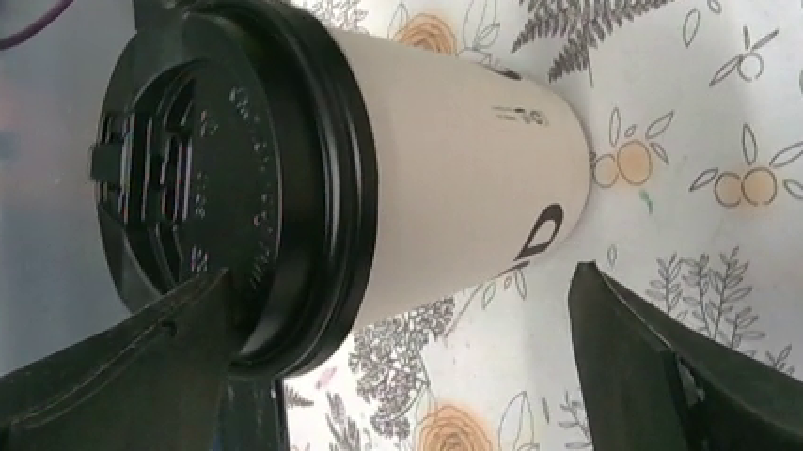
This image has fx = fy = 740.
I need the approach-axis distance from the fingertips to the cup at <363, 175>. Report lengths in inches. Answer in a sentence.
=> Ignoring sideways offset, the cup at <363, 175> is ahead of the fingertips along the approach axis by 0.5 in.
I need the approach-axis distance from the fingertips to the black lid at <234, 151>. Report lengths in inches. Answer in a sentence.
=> Ignoring sideways offset, the black lid at <234, 151> is ahead of the fingertips along the approach axis by 0.9 in.
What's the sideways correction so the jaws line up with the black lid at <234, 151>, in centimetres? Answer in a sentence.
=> The lateral offset of the black lid at <234, 151> from the gripper fingertips is 3.4 cm left.
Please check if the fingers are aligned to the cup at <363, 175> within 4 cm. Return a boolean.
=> True
